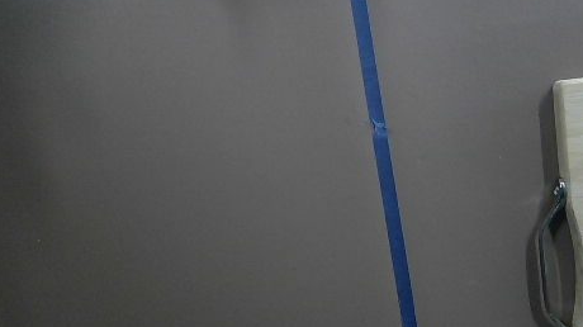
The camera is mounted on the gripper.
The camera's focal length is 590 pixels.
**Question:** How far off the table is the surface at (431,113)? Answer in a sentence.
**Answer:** Relative to the table, the height of the surface at (431,113) is 0.000 m.

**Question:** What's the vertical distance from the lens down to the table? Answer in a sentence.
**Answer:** The lens's height over the table is 0.382 m.

